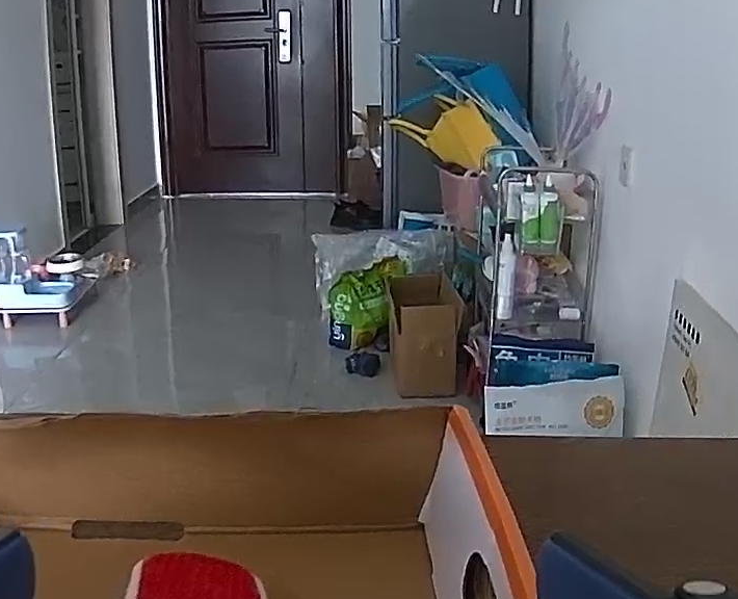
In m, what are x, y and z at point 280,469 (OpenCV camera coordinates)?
(-0.042, 0.081, 0.363)

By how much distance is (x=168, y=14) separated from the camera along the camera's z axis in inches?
171.61

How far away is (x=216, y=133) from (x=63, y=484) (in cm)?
445.2

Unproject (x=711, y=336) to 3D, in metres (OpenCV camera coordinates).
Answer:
(0.550, 0.051, 1.155)

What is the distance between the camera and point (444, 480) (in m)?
0.350

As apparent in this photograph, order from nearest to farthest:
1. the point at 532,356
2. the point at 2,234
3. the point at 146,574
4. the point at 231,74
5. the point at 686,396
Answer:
the point at 146,574 < the point at 686,396 < the point at 532,356 < the point at 2,234 < the point at 231,74

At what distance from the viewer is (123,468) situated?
1.169 feet

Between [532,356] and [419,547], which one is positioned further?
[532,356]

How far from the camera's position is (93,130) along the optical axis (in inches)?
147.59

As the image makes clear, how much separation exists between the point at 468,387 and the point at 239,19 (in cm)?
310.0

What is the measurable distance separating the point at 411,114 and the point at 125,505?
99.33 inches

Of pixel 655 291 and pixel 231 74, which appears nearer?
pixel 655 291

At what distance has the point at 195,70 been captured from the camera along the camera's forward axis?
4.474m

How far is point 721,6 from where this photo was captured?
43.82 inches

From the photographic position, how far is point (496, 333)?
1923 mm

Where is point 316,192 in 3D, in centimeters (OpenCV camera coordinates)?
(-31.4, -64.9, 469.0)

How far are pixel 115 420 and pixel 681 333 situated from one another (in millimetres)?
1151

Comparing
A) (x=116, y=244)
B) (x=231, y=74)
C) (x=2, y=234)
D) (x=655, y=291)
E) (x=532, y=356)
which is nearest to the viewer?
(x=655, y=291)

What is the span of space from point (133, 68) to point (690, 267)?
11.867ft

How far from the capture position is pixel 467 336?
7.240 feet

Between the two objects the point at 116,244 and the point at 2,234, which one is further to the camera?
the point at 116,244

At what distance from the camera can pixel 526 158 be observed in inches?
83.59

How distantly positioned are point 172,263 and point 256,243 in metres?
0.467
